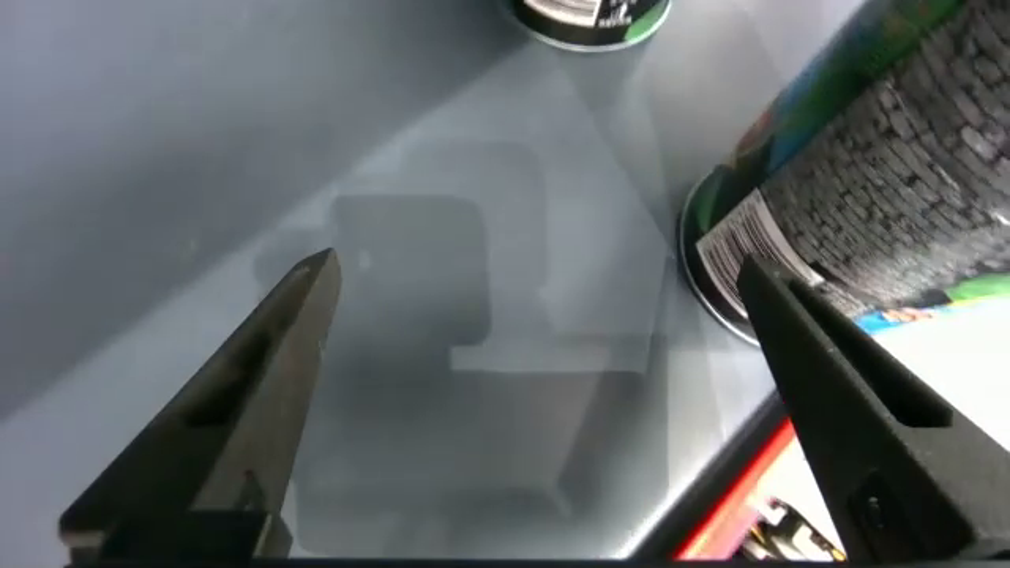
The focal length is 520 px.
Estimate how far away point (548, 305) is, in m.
0.153
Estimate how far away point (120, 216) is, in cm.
15.6
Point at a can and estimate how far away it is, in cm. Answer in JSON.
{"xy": [576, 24], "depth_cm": 17.3}
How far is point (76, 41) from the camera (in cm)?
17.4
